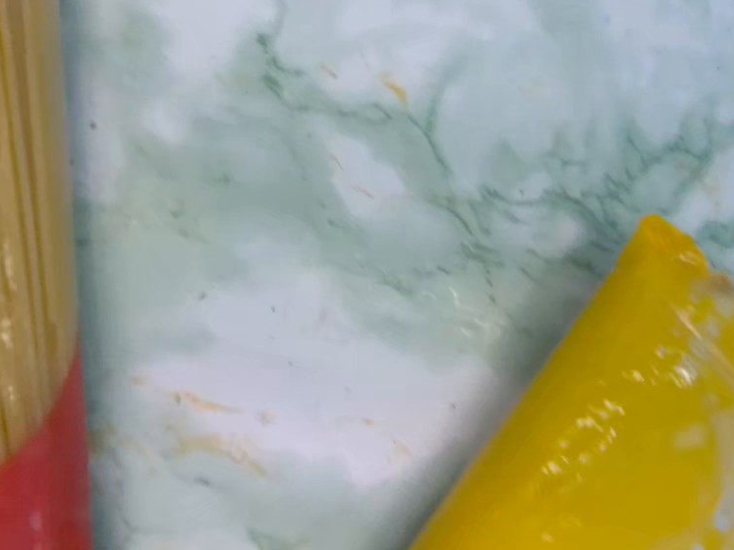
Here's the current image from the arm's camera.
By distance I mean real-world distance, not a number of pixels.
Distance of point (303, 474) relative to point (151, 212)? -> 0.076 m
Range to point (642, 305)? -> 0.164 m
Tell me whether point (35, 353) is closer to the camera than point (518, 82). -> yes
Depth reading at point (151, 212)? -> 0.169 m
Depth of point (336, 106) from the viewer? -> 0.174 m
What distance separates point (303, 474) from the camera? -> 0.179 m
